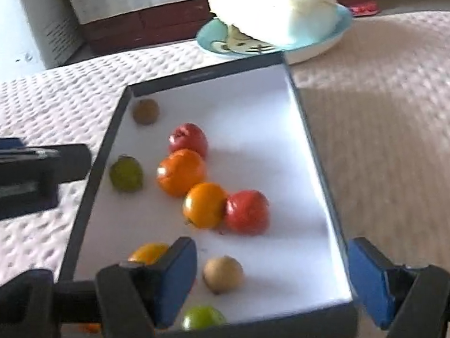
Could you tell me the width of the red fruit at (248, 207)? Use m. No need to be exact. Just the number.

0.03

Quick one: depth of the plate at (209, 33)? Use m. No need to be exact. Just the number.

0.57

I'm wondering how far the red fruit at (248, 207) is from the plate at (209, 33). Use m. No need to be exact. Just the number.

0.35

